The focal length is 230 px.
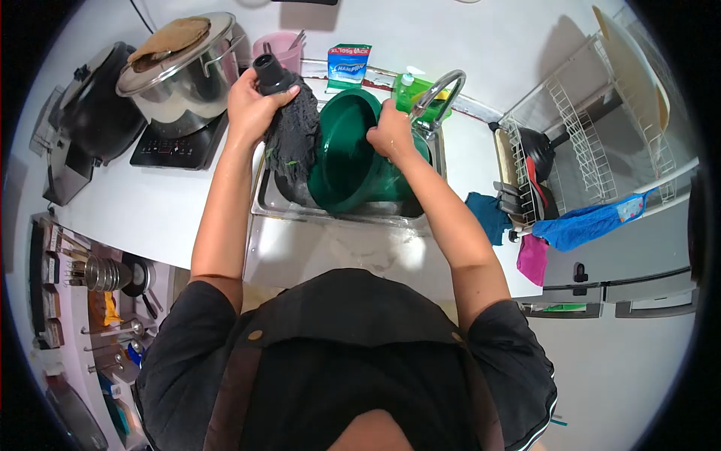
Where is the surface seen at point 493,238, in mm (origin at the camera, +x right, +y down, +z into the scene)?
(370, 28, 531)

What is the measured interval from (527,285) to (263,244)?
723mm

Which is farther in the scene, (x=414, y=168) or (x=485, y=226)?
(x=485, y=226)

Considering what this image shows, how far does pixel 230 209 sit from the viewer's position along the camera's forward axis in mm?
258

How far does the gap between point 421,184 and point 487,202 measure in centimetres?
33.3

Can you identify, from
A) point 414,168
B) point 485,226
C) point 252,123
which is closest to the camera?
point 252,123

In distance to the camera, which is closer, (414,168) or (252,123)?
(252,123)

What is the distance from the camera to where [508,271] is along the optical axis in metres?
0.53

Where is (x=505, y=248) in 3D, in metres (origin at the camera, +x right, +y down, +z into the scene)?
(0.419, 0.059, 0.536)

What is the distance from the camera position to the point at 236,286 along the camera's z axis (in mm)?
295

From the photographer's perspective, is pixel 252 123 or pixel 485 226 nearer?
pixel 252 123

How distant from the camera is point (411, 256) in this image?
497mm

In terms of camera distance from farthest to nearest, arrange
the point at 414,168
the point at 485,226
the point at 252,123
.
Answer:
1. the point at 485,226
2. the point at 414,168
3. the point at 252,123

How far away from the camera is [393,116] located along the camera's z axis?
0.34m

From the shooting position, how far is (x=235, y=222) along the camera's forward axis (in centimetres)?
27.1

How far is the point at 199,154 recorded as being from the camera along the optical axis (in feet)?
1.39

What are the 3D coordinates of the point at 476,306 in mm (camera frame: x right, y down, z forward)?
(155, 100, 250)

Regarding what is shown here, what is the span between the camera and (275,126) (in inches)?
11.77

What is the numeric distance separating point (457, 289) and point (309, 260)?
0.955 feet

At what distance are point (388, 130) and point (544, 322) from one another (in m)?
1.38

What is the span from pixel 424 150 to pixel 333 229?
0.30 metres

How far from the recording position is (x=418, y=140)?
0.54 meters

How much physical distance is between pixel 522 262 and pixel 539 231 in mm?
181
